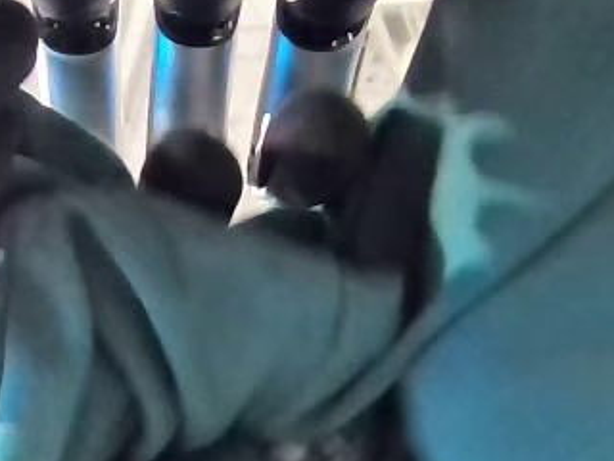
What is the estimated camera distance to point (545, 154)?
0.093 meters

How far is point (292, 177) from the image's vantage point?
10.0 centimetres

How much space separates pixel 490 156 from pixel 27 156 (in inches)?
2.61

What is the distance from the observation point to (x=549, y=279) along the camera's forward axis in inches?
3.91

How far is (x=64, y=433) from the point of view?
0.203ft

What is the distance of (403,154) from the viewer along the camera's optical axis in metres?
0.097

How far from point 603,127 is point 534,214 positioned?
14 mm

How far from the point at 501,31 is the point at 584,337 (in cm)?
4.7

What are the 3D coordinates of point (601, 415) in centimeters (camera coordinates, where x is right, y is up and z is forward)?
(4.1, -2.7, 9.5)

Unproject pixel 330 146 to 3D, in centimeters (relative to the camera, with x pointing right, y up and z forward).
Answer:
(0.3, 1.4, 9.8)

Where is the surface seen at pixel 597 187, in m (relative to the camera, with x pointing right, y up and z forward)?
(0.042, 0.006, 0.099)

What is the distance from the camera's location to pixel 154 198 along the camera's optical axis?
7.8 cm

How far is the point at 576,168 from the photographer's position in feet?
0.313

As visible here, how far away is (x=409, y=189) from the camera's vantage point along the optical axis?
95mm

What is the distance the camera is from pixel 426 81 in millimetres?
93
